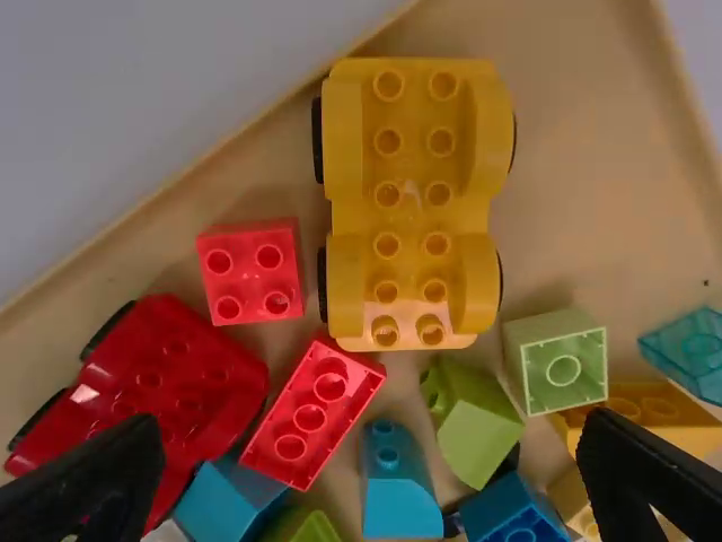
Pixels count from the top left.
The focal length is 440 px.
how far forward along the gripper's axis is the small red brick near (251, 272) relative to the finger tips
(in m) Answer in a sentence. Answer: Moving straight along its axis, the tool tip reaches the level of the small red brick near (251, 272) after 0.068 m.
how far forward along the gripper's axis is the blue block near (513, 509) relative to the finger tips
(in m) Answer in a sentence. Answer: Moving straight along its axis, the tool tip reaches the level of the blue block near (513, 509) after 0.051 m.
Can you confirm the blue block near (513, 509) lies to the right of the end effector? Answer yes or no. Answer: yes
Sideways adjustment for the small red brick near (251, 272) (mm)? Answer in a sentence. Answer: The left/right displacement of the small red brick near (251, 272) relative to the tool tip is 42 mm to the left.
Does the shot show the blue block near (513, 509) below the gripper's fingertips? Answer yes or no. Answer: Yes.
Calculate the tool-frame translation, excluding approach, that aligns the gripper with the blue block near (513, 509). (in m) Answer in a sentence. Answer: It's 0.060 m to the right and 0.097 m down in the gripper's frame.
